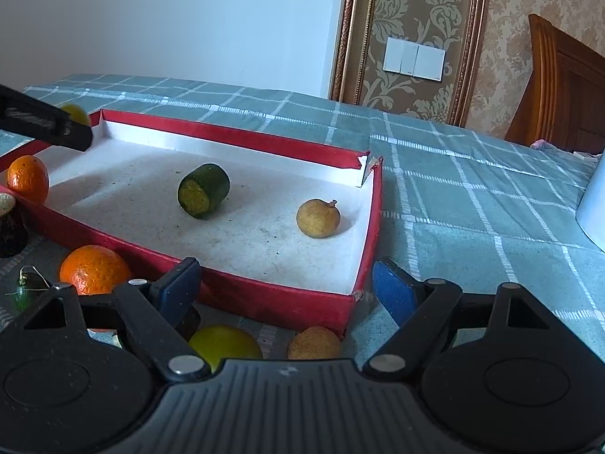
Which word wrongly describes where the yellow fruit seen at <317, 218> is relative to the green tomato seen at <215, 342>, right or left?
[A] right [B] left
[B]
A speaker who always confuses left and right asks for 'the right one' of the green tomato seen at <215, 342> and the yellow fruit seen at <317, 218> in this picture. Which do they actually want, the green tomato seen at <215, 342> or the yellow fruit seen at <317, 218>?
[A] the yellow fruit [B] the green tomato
[B]
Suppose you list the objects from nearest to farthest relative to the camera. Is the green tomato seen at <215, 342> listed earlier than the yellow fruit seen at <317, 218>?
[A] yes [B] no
[A]
